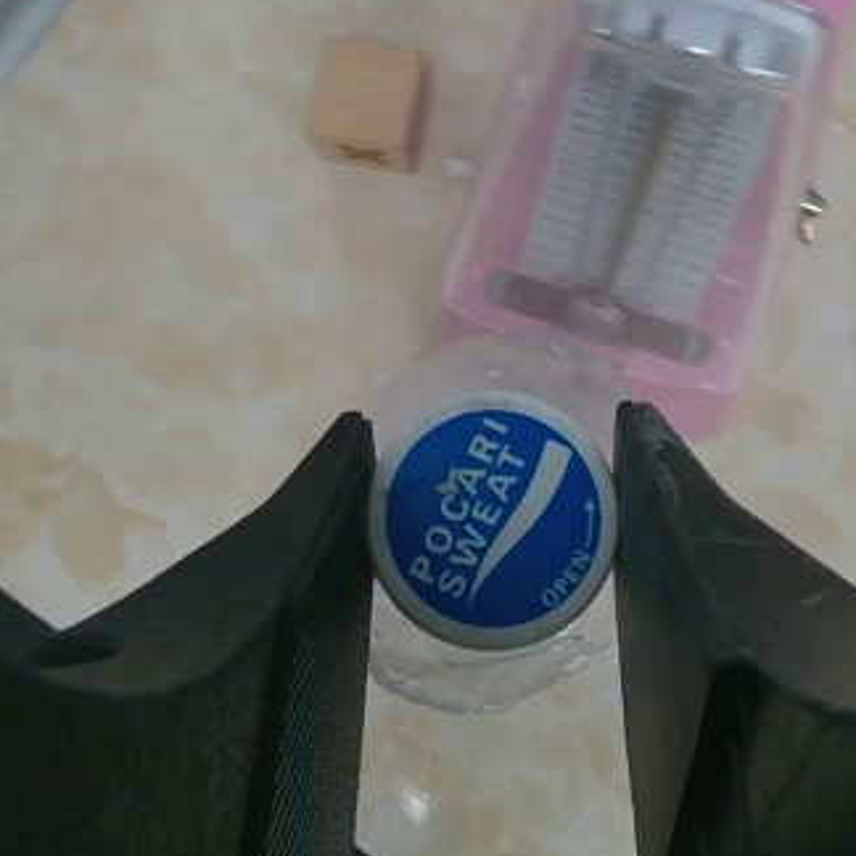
<question>If a hand at the photo's centre reaches for the pink wedge-shaped box at (672,125), does it go left or right?</question>
<answer>right</answer>
<question>Were the two exactly the same model, which would appear tinier in this gripper's view, the small wooden cube at (368,104) or the blue bottle cap at (492,521)?</question>
<answer>the small wooden cube</answer>
<question>Which side of the pink wedge-shaped box at (672,125) would you tap to send it toward the middle of the picture, left or right?</question>
<answer>right</answer>
<question>In a depth map from this camera where larger values mean farther, would the blue bottle cap at (492,521) have a larger value than the small wooden cube at (368,104)?</question>
<answer>no</answer>
